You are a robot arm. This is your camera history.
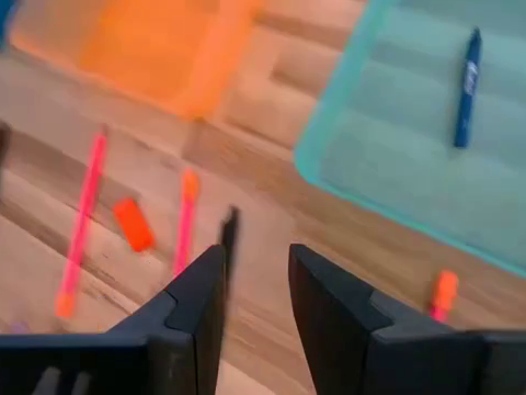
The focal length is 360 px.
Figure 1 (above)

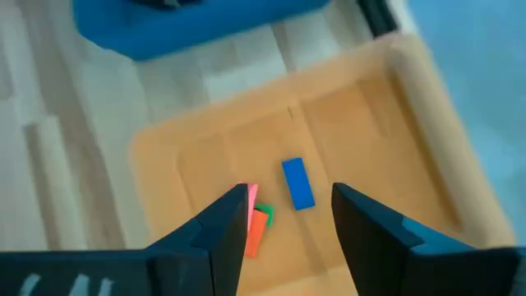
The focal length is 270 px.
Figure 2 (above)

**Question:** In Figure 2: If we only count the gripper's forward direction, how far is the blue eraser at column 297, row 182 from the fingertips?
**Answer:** Roughly 13.4 cm.

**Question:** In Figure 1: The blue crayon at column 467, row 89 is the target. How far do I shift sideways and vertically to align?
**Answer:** 16.2 cm to the right and 4.0 cm up in the end effector's frame.

